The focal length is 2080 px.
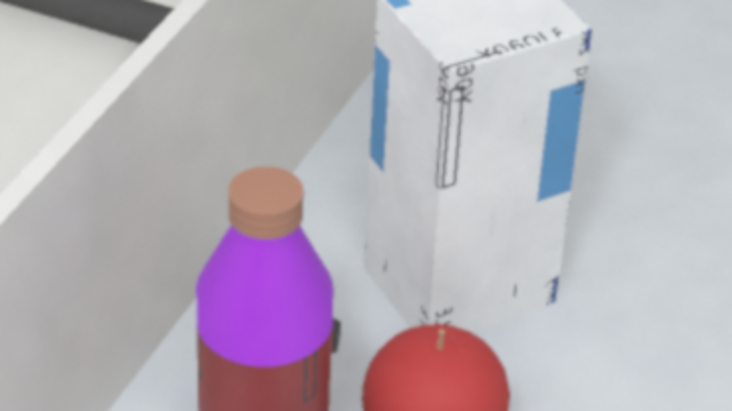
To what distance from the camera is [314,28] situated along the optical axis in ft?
3.531

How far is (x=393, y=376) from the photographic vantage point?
0.923 meters

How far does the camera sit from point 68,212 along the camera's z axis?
872 mm

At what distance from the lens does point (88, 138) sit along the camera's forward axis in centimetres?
86.8

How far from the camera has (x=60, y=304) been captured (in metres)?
0.892

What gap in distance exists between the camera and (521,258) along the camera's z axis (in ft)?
3.308
